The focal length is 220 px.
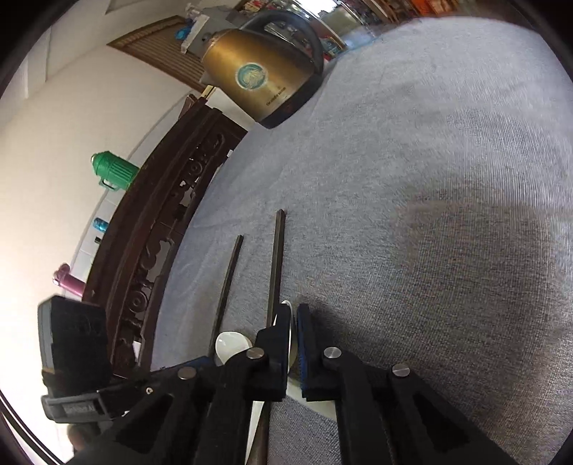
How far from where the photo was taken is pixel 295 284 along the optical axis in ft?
0.470

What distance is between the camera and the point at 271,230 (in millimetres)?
195

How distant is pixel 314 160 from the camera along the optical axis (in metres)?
0.192

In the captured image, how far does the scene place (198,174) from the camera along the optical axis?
613mm

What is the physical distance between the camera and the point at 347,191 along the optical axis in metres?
0.143

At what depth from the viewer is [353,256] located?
0.117 meters

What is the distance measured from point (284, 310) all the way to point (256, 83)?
337 millimetres

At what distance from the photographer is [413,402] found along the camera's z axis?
4.8cm

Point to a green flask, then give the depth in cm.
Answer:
(114,171), 69.7 cm

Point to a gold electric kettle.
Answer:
[258,78]

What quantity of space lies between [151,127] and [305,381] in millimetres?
2140

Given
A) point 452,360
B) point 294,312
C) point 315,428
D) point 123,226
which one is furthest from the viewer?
point 123,226

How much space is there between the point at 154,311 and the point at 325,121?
1.794 ft

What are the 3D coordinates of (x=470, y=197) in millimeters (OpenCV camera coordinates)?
(85, -26, 76)

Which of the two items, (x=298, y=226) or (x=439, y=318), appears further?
(x=298, y=226)

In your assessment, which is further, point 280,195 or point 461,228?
point 280,195

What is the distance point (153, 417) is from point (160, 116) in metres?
2.244

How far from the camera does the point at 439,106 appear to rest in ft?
0.338

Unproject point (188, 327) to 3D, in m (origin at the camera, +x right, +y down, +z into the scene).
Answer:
(-0.134, 0.099, 0.257)
